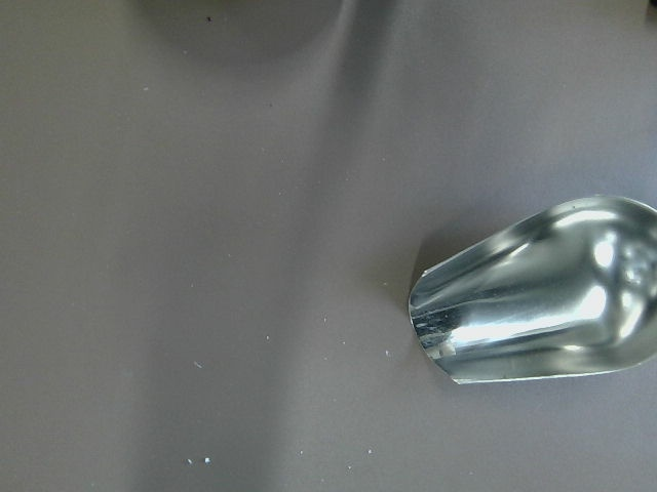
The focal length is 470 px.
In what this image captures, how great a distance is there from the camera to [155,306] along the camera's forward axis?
0.297m

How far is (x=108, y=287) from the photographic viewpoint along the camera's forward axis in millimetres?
296

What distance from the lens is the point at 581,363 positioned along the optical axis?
27.1 cm

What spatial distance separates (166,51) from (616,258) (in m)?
0.293

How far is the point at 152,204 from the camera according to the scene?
295 millimetres

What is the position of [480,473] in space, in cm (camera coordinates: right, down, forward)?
(9.5, 14.4, 29.7)

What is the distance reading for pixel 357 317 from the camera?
296 mm

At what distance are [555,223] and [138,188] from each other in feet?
0.816

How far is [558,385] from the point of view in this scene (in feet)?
0.971

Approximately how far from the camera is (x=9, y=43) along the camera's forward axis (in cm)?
29.4

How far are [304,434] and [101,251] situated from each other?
17.1 cm

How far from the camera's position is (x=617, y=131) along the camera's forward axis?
0.293 meters

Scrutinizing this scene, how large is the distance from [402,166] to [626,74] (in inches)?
5.89

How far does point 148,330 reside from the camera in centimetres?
29.7

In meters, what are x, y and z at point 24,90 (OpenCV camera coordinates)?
(-0.190, -0.096, 0.295)

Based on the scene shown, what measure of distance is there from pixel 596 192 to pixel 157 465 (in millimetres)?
323

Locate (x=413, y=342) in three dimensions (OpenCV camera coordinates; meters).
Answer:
(0.052, 0.062, 0.296)

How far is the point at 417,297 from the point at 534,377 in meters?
0.081
